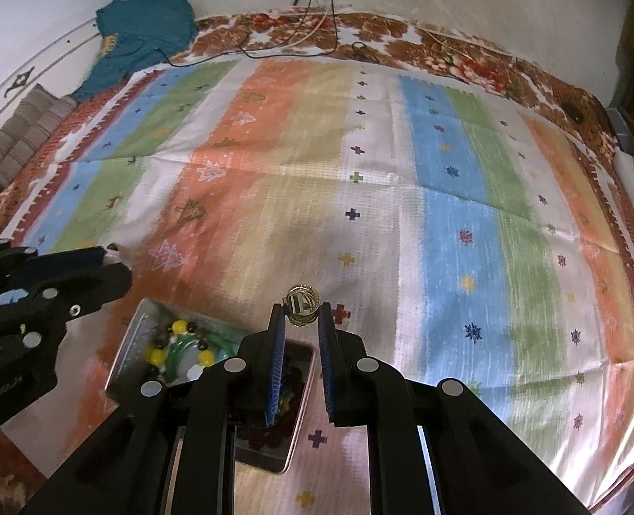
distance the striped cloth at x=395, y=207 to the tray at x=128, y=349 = 30.8cm.
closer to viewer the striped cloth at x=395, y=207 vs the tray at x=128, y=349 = The tray.
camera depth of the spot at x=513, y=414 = 19.3cm.
